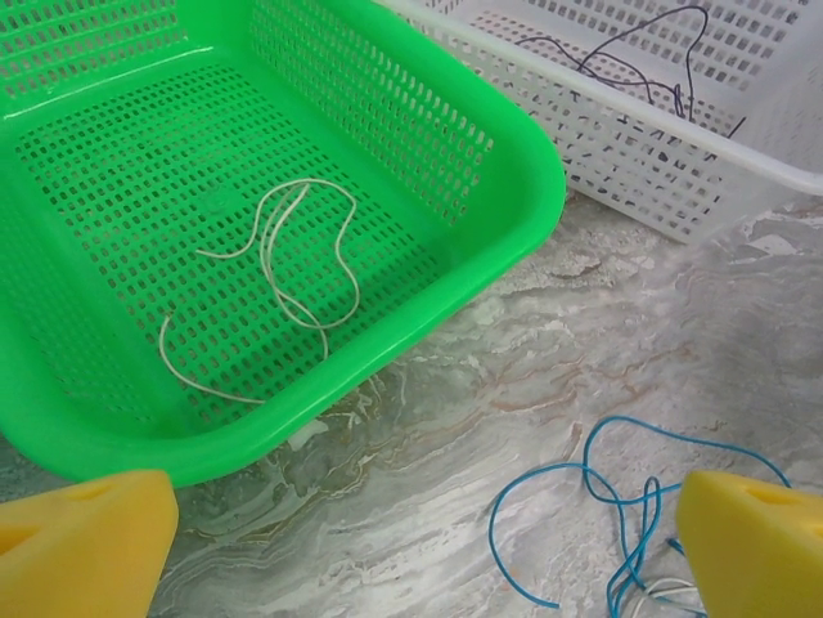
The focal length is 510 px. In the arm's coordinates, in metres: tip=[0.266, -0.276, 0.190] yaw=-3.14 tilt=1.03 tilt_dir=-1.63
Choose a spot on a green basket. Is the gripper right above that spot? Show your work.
Green basket: pixel (540, 195)
Going straight down, the gripper lands at: (387, 585)
Gap right in the picture ≈ 0.063 m
Gap up in the picture ≈ 0.158 m
Picture right, in the arm's axes = (cos(yaw), sin(yaw)) = (cos(-3.14), sin(-3.14)) = (-1.000, -0.002)
Picture up, in the arm's axes = (-sin(yaw), cos(yaw)) = (0.002, -1.000)
Move = gap right × picture right + gap up × picture up = 0.063 × (-1.000, -0.002) + 0.158 × (0.002, -1.000) = (-0.063, -0.158) m
Target = tip + move = (0.266, -0.276) + (-0.063, -0.158) = (0.203, -0.434) m
Length of the move = √((-0.063)² + (-0.158)²) = 0.170 m
Lined up (within 0.02 m)? 0.170 ≥ 0.02, so no
